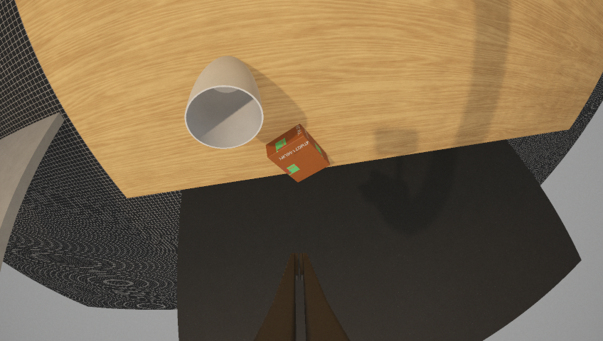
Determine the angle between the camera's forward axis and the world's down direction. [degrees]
51

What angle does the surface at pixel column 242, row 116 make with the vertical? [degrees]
6

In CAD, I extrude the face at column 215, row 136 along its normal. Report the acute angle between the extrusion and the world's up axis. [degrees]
89

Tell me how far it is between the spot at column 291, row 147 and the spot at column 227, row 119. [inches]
4.6

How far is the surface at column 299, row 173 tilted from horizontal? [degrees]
0

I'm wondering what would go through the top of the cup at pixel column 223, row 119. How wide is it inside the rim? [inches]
2.9

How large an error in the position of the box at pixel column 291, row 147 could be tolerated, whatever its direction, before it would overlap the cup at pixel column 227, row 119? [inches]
3.9

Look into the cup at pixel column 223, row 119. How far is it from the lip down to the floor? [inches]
3.6

